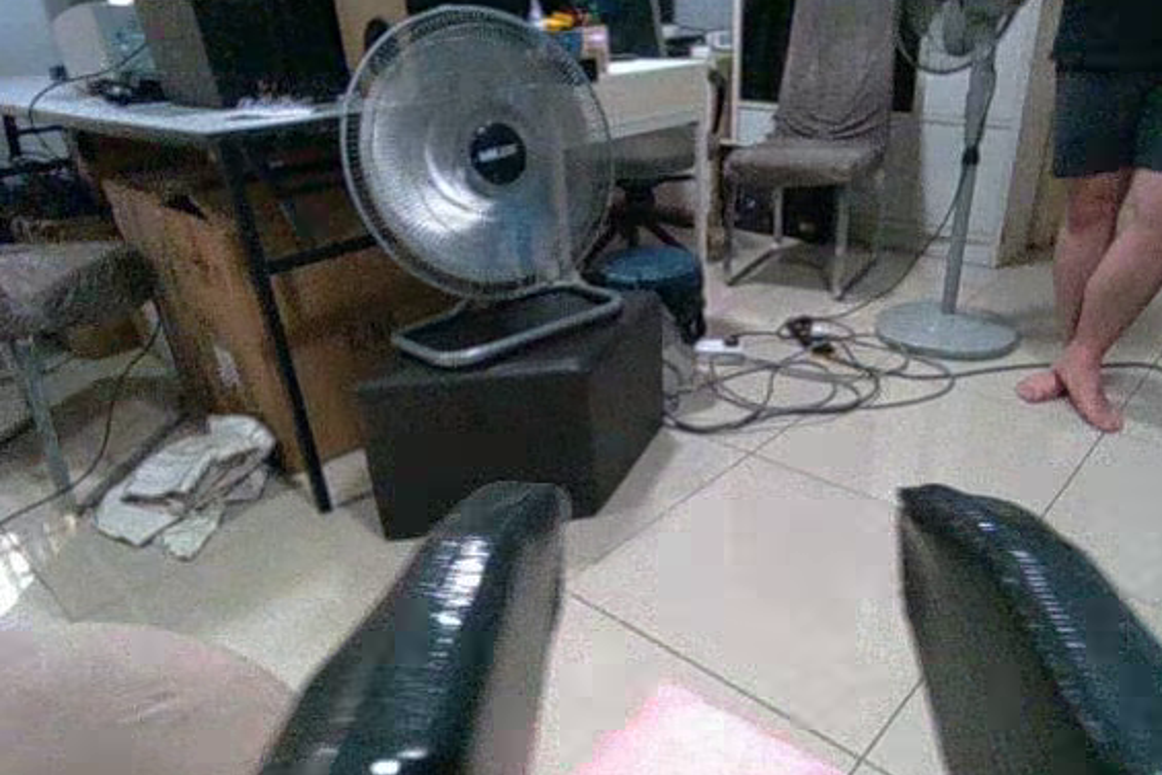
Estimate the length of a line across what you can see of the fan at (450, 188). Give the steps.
Actual span ≈ 41.5 cm
Edge pixels: (361, 214), (610, 142)
Apparent span = √((610 − 361)² + (214 − 142)²) = 259 px
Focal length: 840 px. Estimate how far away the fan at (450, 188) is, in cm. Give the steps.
Distance from the camera = focal length × actual span / apparent span = 840 × 41.5 / 259 = 134.6 cm
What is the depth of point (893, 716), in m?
1.052
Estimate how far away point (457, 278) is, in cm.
129.7
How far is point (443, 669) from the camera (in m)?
0.062
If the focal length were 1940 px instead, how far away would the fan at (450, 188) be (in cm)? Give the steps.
Distance from the camera = focal length × actual span / apparent span = 1940 × 41.5 / 259 = 310.8 cm
